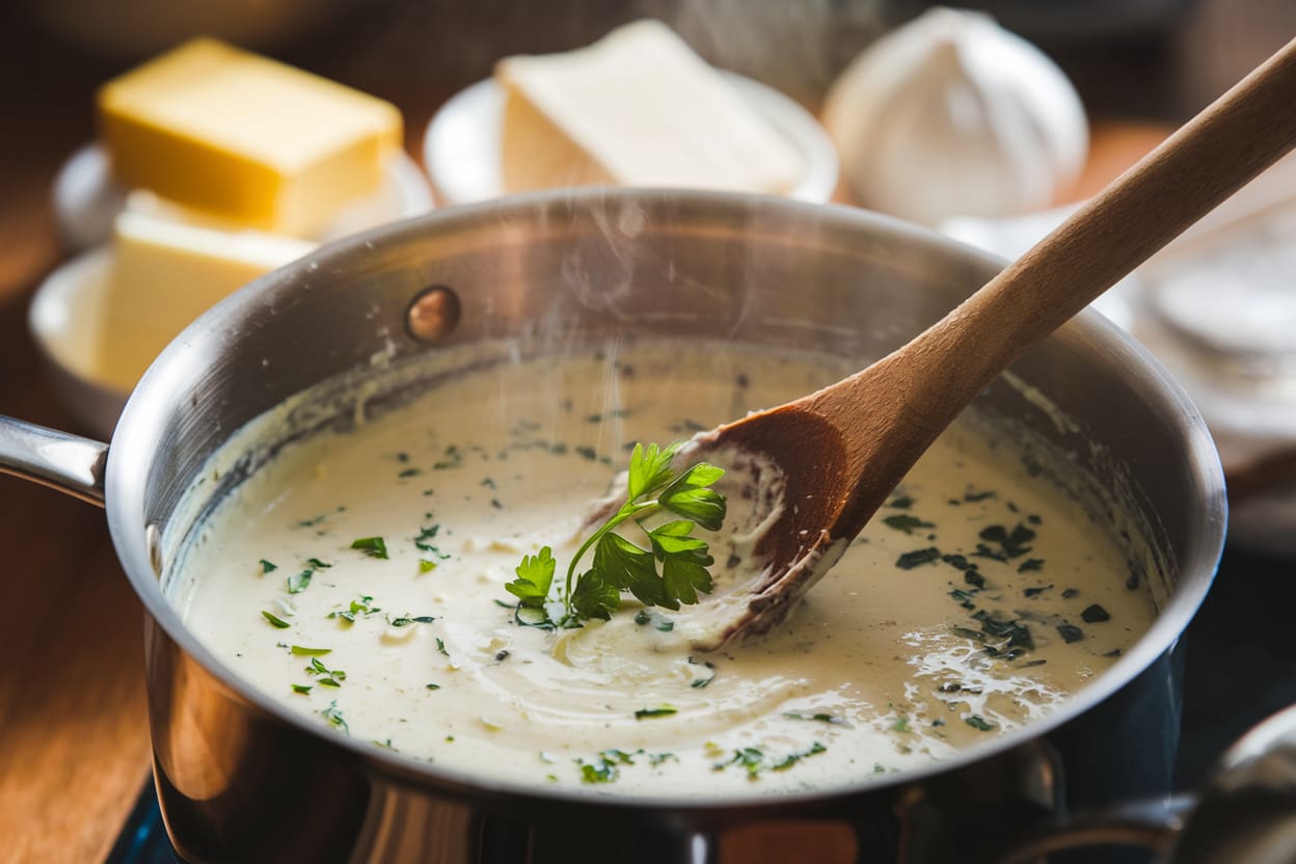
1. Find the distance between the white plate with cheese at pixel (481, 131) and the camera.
about 62.2 cm
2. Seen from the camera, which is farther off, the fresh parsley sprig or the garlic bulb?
the garlic bulb
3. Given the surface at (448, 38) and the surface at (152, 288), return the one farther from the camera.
the surface at (448, 38)
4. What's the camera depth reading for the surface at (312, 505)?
about 46.7 cm
